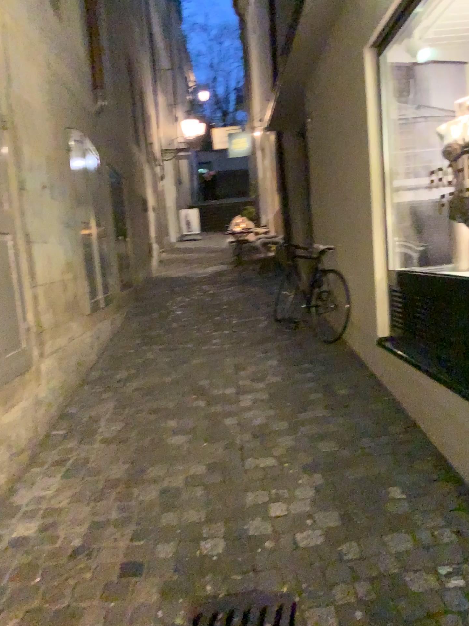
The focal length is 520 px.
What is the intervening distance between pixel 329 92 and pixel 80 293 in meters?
2.71

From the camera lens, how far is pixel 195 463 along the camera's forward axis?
276cm

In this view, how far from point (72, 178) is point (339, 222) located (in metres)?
2.32

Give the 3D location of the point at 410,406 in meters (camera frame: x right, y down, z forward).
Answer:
(1.00, 0.53, 2.94)

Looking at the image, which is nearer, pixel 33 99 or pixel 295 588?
pixel 295 588

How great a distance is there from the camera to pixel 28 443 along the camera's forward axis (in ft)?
9.56

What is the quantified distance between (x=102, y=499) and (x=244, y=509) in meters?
0.67

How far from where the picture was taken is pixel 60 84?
13.9ft

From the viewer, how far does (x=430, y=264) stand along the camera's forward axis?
3.55m

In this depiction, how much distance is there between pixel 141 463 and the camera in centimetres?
278

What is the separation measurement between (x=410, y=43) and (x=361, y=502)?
8.48ft

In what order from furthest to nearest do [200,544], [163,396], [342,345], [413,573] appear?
[342,345], [163,396], [200,544], [413,573]

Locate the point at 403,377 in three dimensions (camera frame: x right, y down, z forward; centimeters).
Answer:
(99, 37, 304)

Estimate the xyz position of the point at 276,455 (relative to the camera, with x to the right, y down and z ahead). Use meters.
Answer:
(0.22, 0.76, 2.77)

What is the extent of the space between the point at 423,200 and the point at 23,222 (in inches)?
101

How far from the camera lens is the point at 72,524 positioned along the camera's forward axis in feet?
7.40

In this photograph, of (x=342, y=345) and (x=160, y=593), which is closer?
(x=160, y=593)

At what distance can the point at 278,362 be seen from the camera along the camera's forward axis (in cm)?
427

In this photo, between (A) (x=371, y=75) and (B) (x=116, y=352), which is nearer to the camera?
(A) (x=371, y=75)

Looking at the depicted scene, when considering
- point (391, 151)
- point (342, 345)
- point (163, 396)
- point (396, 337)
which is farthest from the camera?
point (342, 345)

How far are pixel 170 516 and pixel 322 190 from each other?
3402 mm

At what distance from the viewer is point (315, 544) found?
2043 mm

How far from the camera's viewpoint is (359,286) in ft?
12.9
